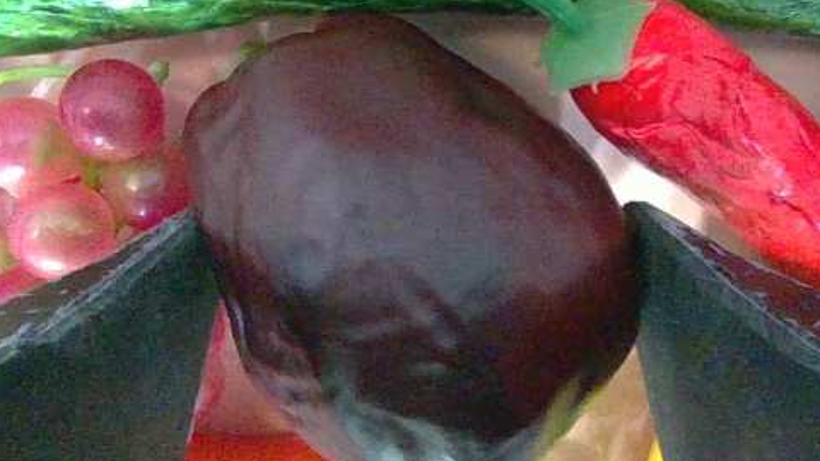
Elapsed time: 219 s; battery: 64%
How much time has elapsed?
219 s
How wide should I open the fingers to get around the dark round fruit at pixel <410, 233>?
8.0 centimeters.
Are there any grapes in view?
Yes, there is a bunch of pinkish grapes on the left.
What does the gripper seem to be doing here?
Grasping a dark, shiny object
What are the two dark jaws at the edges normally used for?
They are used for gripping and holding objects.
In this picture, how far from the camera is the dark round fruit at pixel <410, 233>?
10.5 centimeters.
